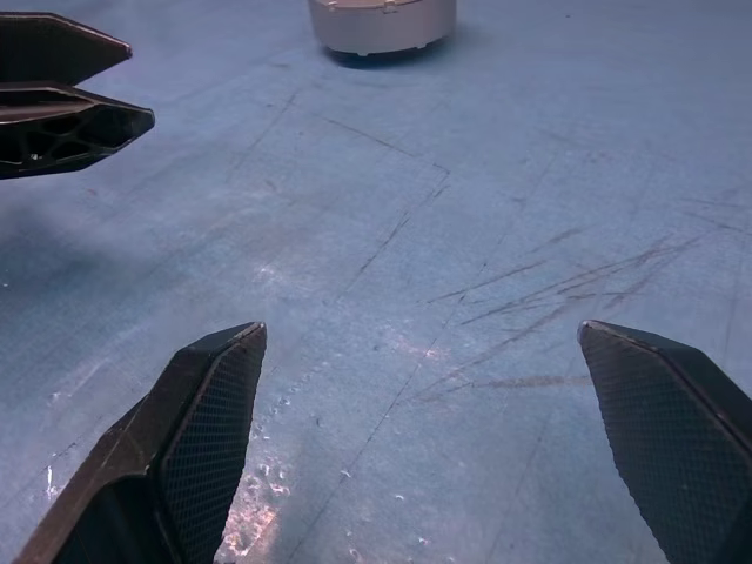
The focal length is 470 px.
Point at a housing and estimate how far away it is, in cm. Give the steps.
Pixel: (383, 24)
Edge pixels: (313, 28), (454, 28)
Size in the image = 454 - 313 = 141 px
Physical size ≈ 8.9 cm
Distance from the camera = focal length · physical size / size in the image = 470 · 8.9 / 141 = 29.7 cm
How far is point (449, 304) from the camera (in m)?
0.154
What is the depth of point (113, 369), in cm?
14.8
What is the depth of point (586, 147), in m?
0.210
